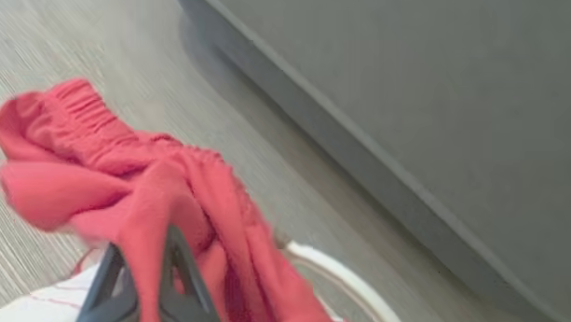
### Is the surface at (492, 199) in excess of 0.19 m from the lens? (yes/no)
yes

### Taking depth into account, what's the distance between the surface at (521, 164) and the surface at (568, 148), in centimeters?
It comes to 2.8 cm.

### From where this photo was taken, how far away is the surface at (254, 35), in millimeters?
Depth: 427 mm.

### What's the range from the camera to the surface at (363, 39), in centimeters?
Its depth is about 36.3 cm.

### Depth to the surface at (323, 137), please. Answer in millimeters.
Estimated at 452 mm.

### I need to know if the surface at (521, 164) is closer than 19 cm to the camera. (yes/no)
no

